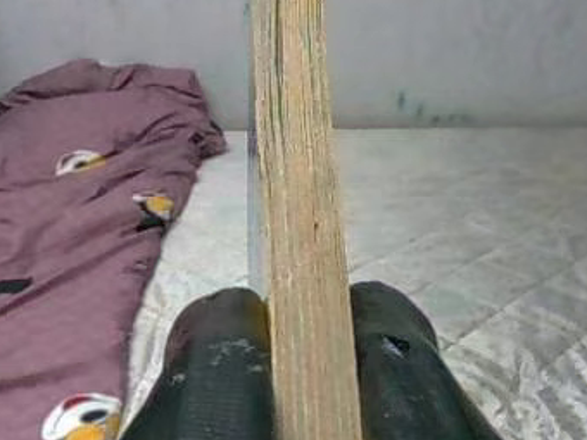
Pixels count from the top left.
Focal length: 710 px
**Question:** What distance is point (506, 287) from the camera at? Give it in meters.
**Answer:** 0.896 meters or so.

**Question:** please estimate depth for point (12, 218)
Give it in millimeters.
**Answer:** Approximately 1019 millimeters.

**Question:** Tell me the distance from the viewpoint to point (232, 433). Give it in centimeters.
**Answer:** Depth: 6.2 centimeters.

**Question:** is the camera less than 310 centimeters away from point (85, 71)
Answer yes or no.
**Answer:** yes

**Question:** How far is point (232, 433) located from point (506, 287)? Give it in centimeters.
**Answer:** Roughly 87.9 centimeters in a straight line.

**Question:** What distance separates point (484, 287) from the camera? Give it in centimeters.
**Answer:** The depth is 89.6 centimeters.

